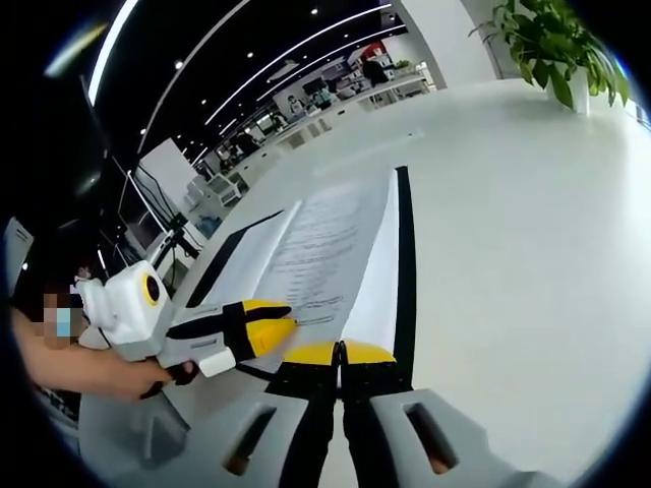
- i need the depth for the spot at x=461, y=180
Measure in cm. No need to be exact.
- 23 centimeters
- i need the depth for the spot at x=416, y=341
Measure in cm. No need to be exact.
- 14 centimeters
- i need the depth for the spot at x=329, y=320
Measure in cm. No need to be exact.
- 17 centimeters
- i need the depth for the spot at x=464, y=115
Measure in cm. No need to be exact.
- 37 centimeters
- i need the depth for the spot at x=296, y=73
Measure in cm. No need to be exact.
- 451 centimeters
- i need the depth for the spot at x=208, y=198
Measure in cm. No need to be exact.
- 318 centimeters
